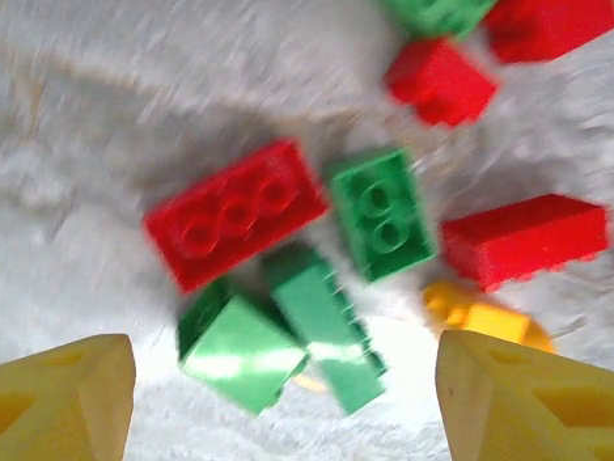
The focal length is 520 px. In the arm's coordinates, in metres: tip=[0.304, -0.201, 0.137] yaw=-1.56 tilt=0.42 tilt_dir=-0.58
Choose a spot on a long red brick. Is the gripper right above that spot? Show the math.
Long red brick: pixel (234, 214)
Where the gripper would land: (218, 235)
Offset right in the image: about 0.007 m
Offset up in the image: about 0.007 m
Image right, in the arm's axes = (cos(yaw), sin(yaw)) = (cos(-1.56), sin(-1.56)) = (0.011, -1.000)
Image up, in the arm's axes = (-sin(yaw), cos(yaw)) = (1.000, 0.011)
Move = offset right * image right + offset up * image up = 0.007 * (0.011, -1.000) + 0.007 * (1.000, 0.011) = (0.007, -0.007) m
Target = tip + move = (0.304, -0.201) + (0.007, -0.007) = (0.311, -0.208) m
Length of the move = sqrt(0.007^2 + (-0.007)^2) = 0.010 m
Lined up (within 0.02 m)? 0.010 < 0.02, so yes
